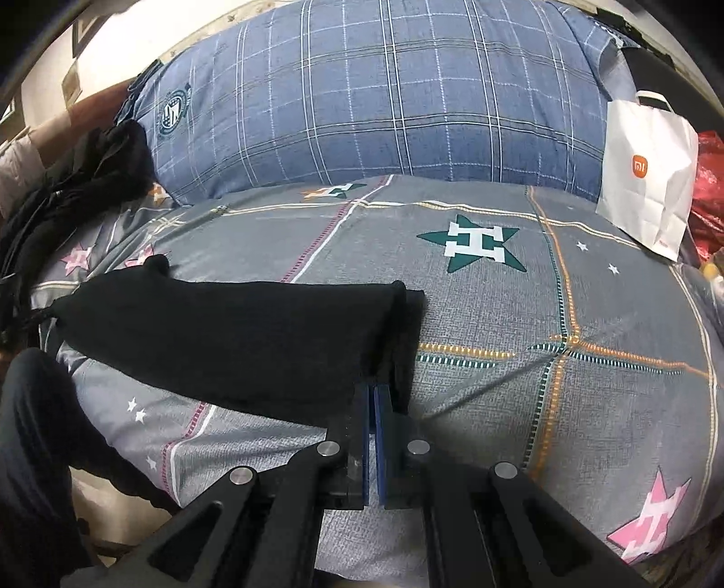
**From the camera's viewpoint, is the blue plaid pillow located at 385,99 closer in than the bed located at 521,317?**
No

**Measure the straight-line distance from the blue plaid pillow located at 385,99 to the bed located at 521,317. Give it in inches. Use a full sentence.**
In the real scene, the blue plaid pillow located at 385,99 and the bed located at 521,317 are separated by 16.4 inches, point to point.

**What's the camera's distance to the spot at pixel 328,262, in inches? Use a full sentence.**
In this image, the depth of the spot at pixel 328,262 is roughly 10.2 inches.

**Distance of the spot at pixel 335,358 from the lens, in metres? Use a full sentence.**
The spot at pixel 335,358 appears at a camera distance of 0.173 metres.

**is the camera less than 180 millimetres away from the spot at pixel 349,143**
No

